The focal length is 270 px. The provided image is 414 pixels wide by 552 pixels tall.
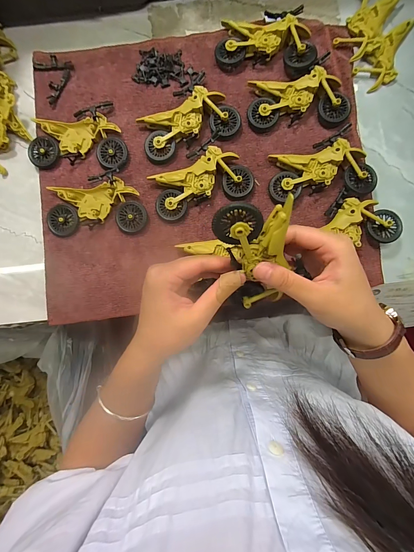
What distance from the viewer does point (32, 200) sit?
331mm

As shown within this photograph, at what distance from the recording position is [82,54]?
337 millimetres

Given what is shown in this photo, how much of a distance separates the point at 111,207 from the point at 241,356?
0.816 feet

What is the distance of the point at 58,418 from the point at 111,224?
320 mm

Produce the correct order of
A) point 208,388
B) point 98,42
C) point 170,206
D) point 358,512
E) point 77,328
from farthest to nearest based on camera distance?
point 77,328, point 98,42, point 170,206, point 208,388, point 358,512

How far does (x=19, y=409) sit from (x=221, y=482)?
57.6 centimetres

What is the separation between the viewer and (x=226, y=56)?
0.32 meters

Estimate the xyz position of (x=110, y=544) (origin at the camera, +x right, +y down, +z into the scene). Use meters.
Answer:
(-0.059, 0.164, 0.162)

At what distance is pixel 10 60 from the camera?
33.8 cm

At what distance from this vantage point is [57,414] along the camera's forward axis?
0.41m

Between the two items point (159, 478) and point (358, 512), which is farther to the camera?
point (159, 478)

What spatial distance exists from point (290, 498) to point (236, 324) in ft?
0.84

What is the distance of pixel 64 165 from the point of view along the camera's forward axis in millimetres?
327

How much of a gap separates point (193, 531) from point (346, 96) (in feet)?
1.45

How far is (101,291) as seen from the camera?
0.32 metres

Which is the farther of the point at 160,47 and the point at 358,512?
the point at 160,47

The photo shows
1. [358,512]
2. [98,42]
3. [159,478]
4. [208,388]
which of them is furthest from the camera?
[98,42]

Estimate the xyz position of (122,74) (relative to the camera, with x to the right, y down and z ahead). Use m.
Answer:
(-0.105, -0.250, 0.331)

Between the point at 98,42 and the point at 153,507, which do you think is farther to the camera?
the point at 98,42

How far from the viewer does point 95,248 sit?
320mm

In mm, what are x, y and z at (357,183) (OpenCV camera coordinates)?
(172, -107, 305)

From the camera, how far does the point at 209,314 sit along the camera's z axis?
0.729 ft

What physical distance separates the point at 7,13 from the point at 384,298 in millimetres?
584
